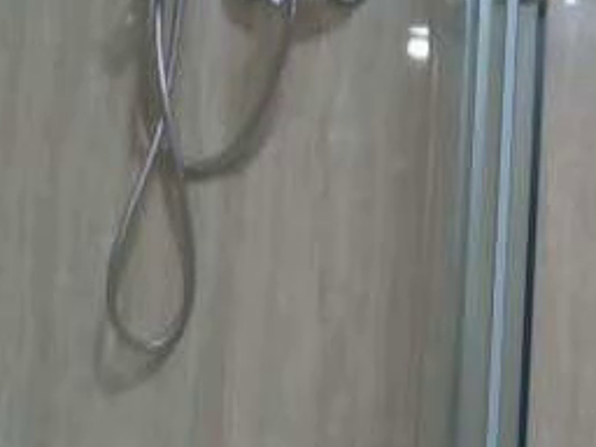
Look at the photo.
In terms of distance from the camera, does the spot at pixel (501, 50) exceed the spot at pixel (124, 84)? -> No
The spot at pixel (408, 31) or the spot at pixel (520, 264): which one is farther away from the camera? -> The spot at pixel (408, 31)
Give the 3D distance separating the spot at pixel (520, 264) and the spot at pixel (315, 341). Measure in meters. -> Approximately 0.430 meters
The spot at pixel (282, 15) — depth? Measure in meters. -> Approximately 1.104 meters
